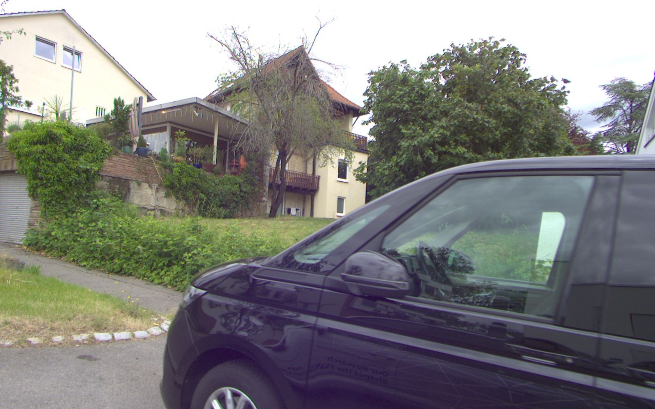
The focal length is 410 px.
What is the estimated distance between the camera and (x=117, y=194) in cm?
1190

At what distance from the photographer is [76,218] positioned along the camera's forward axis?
34.3 feet

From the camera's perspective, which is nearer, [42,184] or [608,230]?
[608,230]

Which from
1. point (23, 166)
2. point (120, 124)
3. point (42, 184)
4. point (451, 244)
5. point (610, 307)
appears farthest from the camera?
point (120, 124)

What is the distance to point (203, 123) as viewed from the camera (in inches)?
677

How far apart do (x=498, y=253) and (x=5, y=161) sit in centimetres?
1396

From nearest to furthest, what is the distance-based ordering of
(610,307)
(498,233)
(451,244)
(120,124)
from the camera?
1. (610,307)
2. (498,233)
3. (451,244)
4. (120,124)

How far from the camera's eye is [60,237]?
9.20 metres

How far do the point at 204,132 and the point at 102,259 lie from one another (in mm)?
10860

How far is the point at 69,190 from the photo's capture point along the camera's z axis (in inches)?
406

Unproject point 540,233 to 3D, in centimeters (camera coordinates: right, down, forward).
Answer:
(86, 12, 174)

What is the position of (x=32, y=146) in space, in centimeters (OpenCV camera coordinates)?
(-735, -139, 992)

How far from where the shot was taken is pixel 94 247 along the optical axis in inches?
348

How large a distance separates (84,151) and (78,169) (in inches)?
24.2

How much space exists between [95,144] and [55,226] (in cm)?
241

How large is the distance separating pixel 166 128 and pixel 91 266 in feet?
34.8

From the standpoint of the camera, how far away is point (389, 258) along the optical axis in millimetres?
1919

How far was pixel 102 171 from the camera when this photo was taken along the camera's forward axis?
11466 millimetres

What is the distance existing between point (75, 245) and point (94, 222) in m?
0.63

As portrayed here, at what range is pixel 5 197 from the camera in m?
11.7

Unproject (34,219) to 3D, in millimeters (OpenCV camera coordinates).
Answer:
(-7634, 391, 10295)

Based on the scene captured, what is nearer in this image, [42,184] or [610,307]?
[610,307]

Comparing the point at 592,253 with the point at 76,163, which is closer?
the point at 592,253
